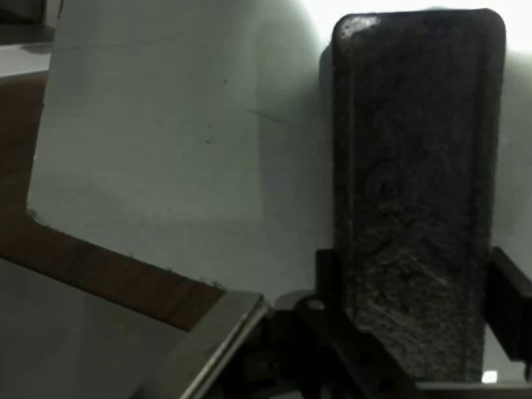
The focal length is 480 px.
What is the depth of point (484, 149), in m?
0.14
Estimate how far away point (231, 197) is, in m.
0.18
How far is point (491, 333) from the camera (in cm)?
17.1
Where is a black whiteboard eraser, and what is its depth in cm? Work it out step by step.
Pixel: (417, 125)
Endpoints: (334, 196), (494, 196)
Size in pixels = 494 - 334 = 160 px
True size ≈ 5.0 cm
Depth = focal length × true size / size in pixels = 480 × 5.0 / 160 = 15.0 cm
